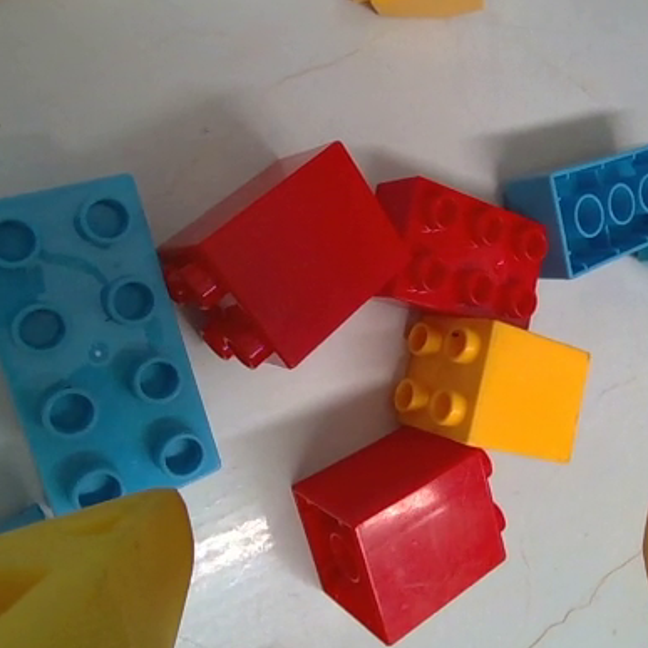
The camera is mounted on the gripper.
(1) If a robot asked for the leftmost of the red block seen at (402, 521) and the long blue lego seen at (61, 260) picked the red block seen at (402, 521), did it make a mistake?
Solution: yes
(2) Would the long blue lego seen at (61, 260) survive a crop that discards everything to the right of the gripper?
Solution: yes
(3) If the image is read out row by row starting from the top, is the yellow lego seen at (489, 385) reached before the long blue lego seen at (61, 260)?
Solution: no
